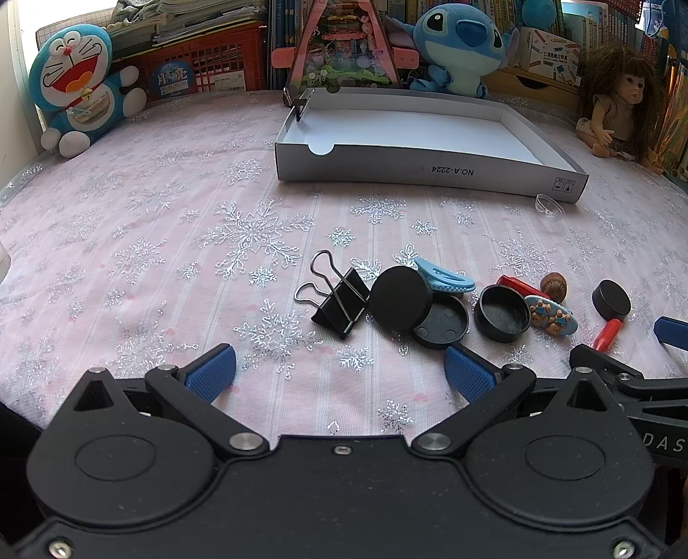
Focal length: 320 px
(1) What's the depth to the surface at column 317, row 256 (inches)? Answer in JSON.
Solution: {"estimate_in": 8.1}
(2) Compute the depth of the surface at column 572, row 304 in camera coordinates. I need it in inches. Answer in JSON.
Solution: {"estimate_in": 6.9}
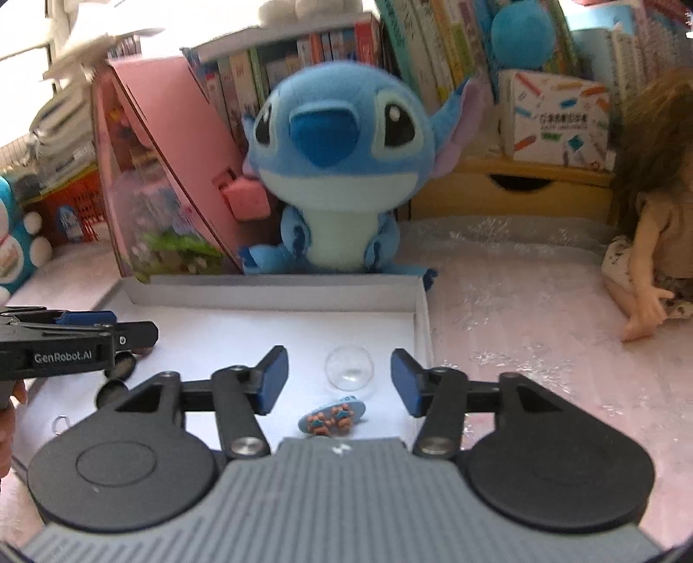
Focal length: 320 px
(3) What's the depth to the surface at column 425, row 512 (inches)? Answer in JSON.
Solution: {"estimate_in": 1.5}
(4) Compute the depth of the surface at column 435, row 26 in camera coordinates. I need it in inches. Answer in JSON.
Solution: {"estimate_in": 10.5}
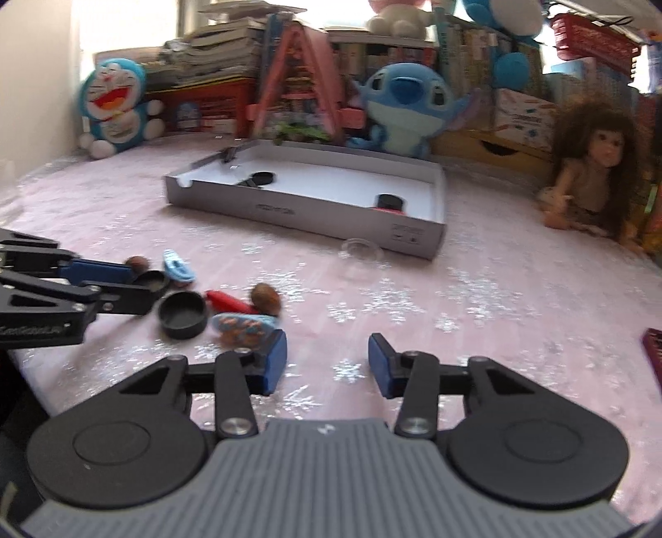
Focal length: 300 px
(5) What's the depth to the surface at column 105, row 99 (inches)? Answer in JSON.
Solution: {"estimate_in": 19.3}
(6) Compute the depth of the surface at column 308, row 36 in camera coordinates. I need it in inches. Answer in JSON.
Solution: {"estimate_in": 15.5}
